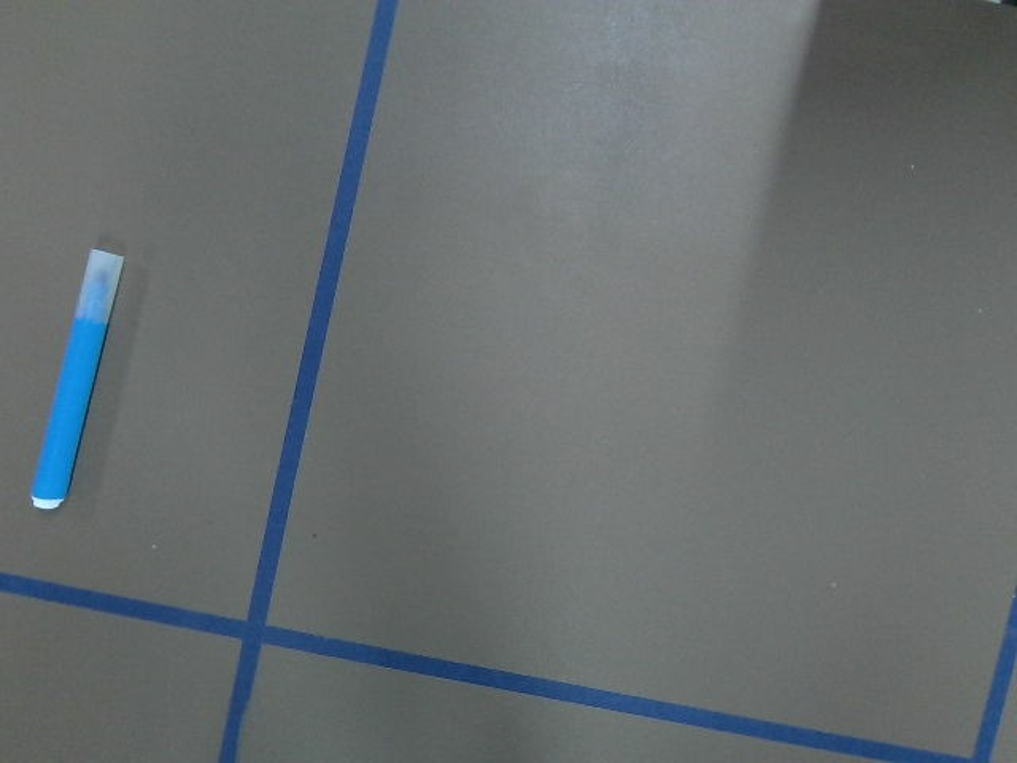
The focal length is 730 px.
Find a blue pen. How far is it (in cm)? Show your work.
Position in the image: (104, 266)
Edge pixels: (46, 507), (107, 252)
Apparent size = sqrt((107 - 46)^2 + (507 - 252)^2) = 262 px
Physical size: about 13.2 cm
Distance = focal length * physical size / apparent size = 730 * 13.2 / 262 = 36.8 cm
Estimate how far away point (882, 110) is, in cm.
38.0
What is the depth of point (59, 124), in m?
0.370
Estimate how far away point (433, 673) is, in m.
0.389
